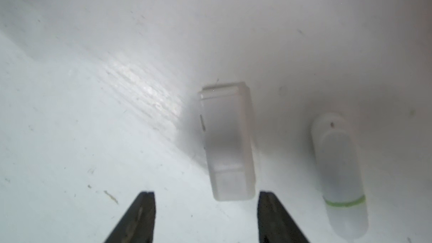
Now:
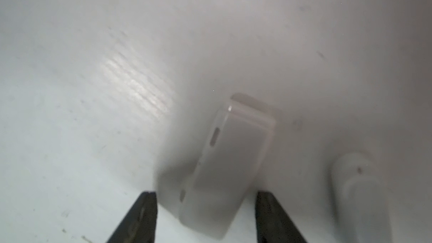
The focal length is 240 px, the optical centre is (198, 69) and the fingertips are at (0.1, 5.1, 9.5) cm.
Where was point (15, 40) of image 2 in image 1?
[56, 23]
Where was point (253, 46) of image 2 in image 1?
[245, 26]
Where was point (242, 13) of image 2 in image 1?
out of view
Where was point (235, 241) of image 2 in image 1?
[232, 200]
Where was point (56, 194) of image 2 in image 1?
[84, 153]
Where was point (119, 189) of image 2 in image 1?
[136, 148]
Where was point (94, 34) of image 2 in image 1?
[119, 18]
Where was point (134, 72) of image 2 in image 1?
[151, 48]
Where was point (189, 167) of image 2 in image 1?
[195, 128]
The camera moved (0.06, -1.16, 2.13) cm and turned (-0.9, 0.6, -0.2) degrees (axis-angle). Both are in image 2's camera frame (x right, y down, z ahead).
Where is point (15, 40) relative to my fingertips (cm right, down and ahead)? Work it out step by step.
Same point in image 1: (56, 23)
Lens distortion: small
With the camera's turn undone = (56, 23) rotated by (0.9, -0.6, 0.2) degrees = (52, 18)
Disparity in x = 52 − 15 = 37 px
Pixels from centre = 52 − 198 = -146 px
Depth = (focal length × move right − pixels from centre × move ahead) / disparity = (240 × 0.06 − (-146) × 2.13) / 37 = (14.4 − (-310.98)) / 37 = 325.38 / 37 = 8.8 cm
Right of the camera = (x − centre x) × depth / focal length = (15 − 198) × 8.8 / 240 = -6.7 cm
Down from the camera = (y − centre y) × depth / focal length = (40 − 69) × 8.8 / 240 = -1.1 cm
Offset = (right, down, depth) − fingertips = (-6.7, -1.1, 8.8) − (0.1, 5.1, 9.5) = (-6.8, -6.2, -0.7) cm
Between the fingers? no
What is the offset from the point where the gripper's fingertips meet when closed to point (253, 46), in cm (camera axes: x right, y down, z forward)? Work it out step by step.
Same point in image 1: (245, 26)
Lens distortion: small, but non-square pixels can throw off triangulation
Depth ≈ 8.1 cm
Right of the camera = (x − centre x) × depth / focal length = (253 − 198) × 8.1 / 240 = 1.9 cm
Down from the camera = (y − centre y) × depth / focal length = (46 − 69) × 8.1 / 240 = -0.8 cm
Offset = (right, down, depth) − fingertips = (1.9, -0.8, 8.1) − (0.1, 5.1, 9.5) = (1.8, -5.9, -1.4) cm
Between the fingers? no
